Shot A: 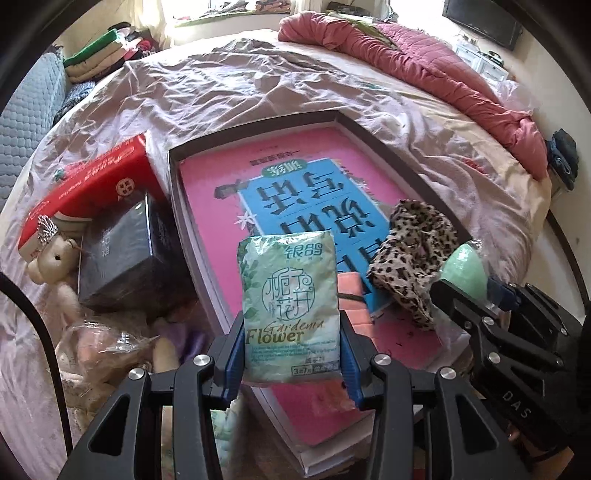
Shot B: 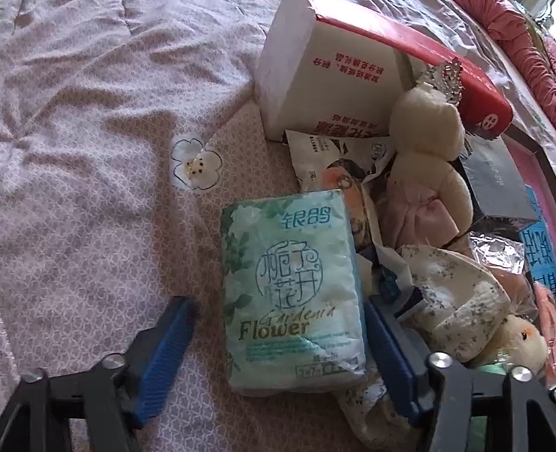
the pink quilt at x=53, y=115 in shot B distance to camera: 12.8 centimeters
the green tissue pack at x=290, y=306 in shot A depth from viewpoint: 9.9 centimeters
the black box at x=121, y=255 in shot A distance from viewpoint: 11.2 centimeters
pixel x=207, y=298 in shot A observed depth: 13.1 centimeters
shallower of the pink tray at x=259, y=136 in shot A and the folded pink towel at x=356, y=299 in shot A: The folded pink towel
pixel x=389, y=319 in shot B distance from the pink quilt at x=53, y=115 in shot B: 19.5 centimeters
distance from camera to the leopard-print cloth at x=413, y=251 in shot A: 16.0 centimeters
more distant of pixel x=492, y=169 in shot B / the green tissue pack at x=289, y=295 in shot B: Pixel x=492, y=169 in shot B
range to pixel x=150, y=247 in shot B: 11.9 centimeters
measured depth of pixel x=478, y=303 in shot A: 9.9 centimeters
